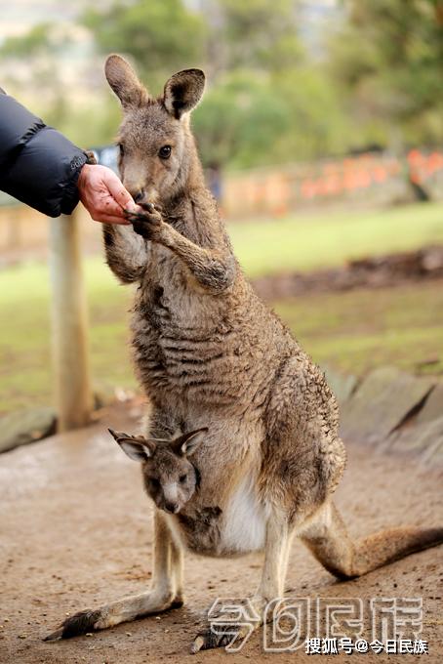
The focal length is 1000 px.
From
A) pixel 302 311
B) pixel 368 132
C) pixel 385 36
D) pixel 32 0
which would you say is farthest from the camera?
pixel 32 0

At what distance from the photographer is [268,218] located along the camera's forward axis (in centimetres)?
2580

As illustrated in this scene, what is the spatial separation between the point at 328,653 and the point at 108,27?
96.9ft

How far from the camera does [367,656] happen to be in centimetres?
325

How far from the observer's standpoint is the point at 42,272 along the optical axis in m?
15.9

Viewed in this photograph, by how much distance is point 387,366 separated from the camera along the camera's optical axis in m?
6.71

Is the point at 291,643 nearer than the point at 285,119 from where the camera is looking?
Yes

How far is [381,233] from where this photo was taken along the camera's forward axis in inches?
696

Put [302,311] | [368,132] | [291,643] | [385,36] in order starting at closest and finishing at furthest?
[291,643] < [302,311] < [385,36] < [368,132]

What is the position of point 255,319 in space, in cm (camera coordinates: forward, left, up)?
(372, -13, 5)

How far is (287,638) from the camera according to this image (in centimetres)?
345

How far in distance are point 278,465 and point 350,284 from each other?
7978 millimetres

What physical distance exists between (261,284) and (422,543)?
7850 millimetres

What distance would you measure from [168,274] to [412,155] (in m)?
26.3

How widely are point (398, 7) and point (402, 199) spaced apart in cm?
692

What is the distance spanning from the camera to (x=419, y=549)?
13.7 feet

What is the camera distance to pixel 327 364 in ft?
23.2

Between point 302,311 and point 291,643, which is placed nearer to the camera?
point 291,643

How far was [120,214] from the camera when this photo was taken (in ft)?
10.9

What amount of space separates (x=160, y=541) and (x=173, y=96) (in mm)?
1666

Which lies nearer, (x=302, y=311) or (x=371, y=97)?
(x=302, y=311)

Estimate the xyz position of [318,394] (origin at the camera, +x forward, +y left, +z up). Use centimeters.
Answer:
(378, -37, -24)

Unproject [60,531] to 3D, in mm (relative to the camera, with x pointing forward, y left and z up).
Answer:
(5000, 810, -1001)
